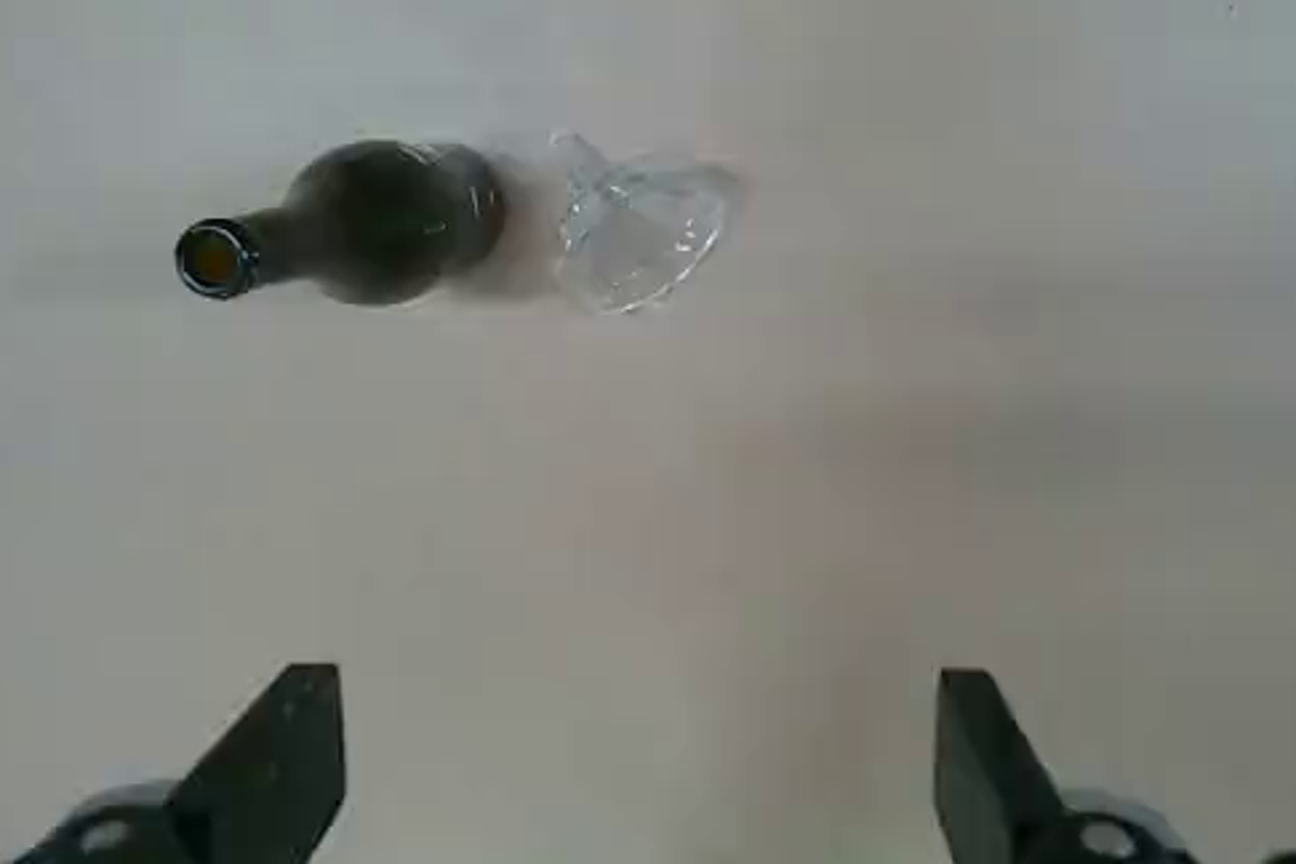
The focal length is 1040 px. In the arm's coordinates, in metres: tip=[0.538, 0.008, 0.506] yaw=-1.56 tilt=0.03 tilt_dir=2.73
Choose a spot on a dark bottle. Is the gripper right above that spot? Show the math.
Dark bottle: pixel (385, 217)
Where the gripper would land: (711, 305)
Gap right in the image ≈ -0.152 m
Gap up in the image ≈ 0.062 m
Image right, in the arm's axes = (cos(yaw), sin(yaw)) = (cos(-1.56), sin(-1.56)) = (0.011, -1.000)
Image up, in the arm's axes = (-sin(yaw), cos(yaw)) = (1.000, 0.011)
Move = gap right × image right + gap up × image up = -0.152 × (0.011, -1.000) + 0.062 × (1.000, 0.011) = (0.060, 0.153) m
Goal = tip + move = (0.538, 0.008) + (0.060, 0.153) = (0.598, 0.161) m
Distance to move = √(0.060² + 0.153²) = 0.164 m
Lined up (within 0.02 m)? 0.164 ≥ 0.02, so no
